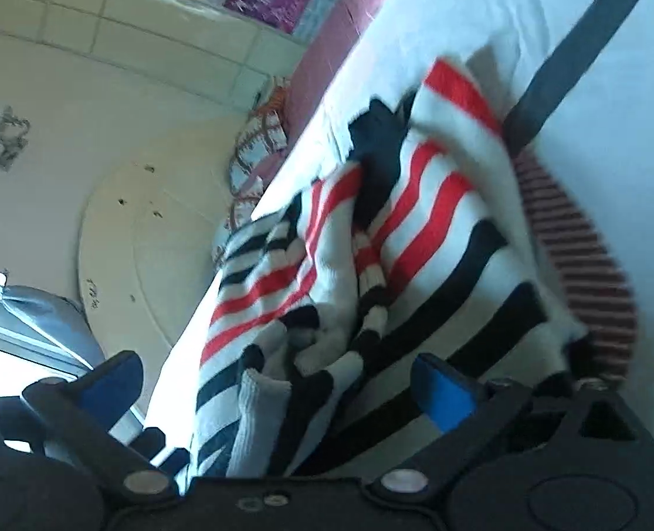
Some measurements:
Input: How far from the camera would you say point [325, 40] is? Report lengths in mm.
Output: 1745
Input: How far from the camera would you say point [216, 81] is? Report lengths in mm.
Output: 2613
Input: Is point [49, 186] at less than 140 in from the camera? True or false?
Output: True.
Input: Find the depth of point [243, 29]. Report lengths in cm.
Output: 237.9
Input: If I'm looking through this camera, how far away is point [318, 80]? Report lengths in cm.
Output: 165.5
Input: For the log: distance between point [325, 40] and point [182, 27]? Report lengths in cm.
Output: 114.0
